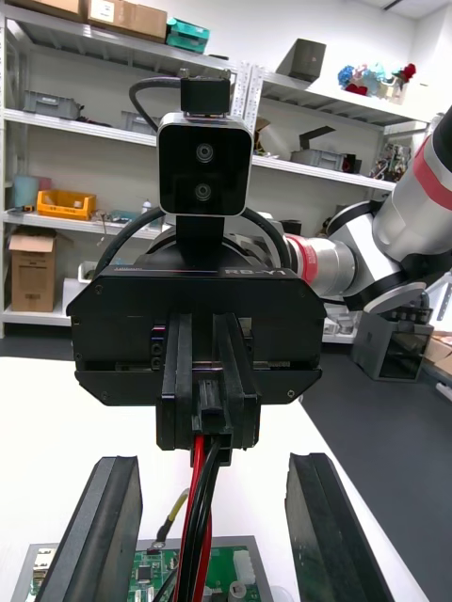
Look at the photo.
1. Depth to the spot at pixel 65,425, please.
The spot at pixel 65,425 appears at a camera distance of 0.66 m.
2. In three-dimensional space, how far apart are the spot at pixel 381,434 and the spot at pixel 127,170?
The distance separating the spot at pixel 381,434 and the spot at pixel 127,170 is roughly 2.39 m.
3. Estimate the camera's range to the spot at pixel 207,325.
From the look of it, the spot at pixel 207,325 is 0.17 m from the camera.
4. For the spot at pixel 75,134 and the spot at pixel 381,434, whose distance to the camera is larger?
Measured from the camera, the farther of the spot at pixel 75,134 and the spot at pixel 381,434 is the spot at pixel 75,134.
5. What's the range from the camera to the spot at pixel 17,219?
From the viewpoint of this photo, the spot at pixel 17,219 is 2.26 m away.
6. How far into the scene is the spot at pixel 61,351, counting from the camera?
The estimated depth of the spot at pixel 61,351 from the camera is 2.42 m.
